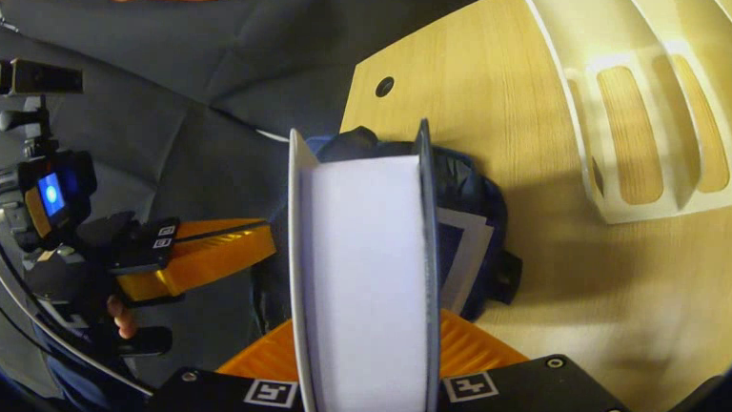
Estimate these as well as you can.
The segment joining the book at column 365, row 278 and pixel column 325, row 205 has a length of 0.027 m.
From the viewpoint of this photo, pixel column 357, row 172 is 0.094 m away.
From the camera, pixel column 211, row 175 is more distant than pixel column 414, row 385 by 0.764 m.
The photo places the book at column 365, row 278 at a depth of 0.087 m.
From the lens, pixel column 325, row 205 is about 0.092 m away.
